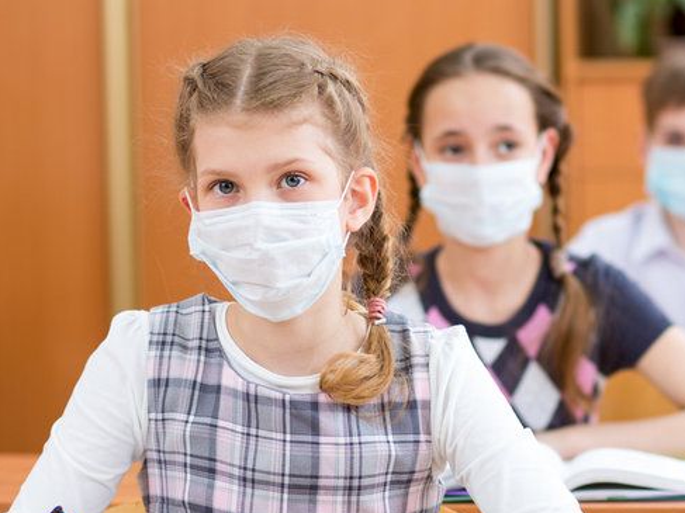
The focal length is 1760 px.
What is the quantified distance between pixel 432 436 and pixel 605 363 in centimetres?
91

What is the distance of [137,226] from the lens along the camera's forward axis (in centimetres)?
569

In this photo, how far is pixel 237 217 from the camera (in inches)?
63.3

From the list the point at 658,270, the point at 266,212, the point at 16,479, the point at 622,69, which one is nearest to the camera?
the point at 266,212

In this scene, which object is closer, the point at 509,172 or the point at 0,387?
the point at 509,172

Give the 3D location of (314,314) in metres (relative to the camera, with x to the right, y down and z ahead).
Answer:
(-0.03, 0.06, 1.69)

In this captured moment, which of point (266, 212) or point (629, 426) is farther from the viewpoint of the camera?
point (629, 426)

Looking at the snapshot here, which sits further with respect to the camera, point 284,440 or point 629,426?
point 629,426

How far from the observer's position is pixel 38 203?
5.73 meters

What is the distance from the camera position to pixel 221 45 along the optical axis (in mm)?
1748

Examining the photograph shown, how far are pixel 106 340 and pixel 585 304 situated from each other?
3.20 feet

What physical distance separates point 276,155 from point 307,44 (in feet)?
0.58

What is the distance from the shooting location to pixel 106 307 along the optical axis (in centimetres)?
573

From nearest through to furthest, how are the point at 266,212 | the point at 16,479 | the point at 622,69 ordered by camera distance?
the point at 266,212, the point at 16,479, the point at 622,69

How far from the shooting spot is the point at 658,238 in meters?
3.73

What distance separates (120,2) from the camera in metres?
5.65

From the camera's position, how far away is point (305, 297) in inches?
65.7

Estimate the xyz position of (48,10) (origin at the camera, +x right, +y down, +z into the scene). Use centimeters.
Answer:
(-93, -78, 566)

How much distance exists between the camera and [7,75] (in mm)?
5704

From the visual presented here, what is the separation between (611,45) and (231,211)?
4.22m

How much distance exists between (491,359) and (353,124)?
2.92 feet

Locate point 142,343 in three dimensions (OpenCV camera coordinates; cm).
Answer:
(-19, 8, 168)

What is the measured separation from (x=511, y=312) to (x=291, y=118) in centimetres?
97
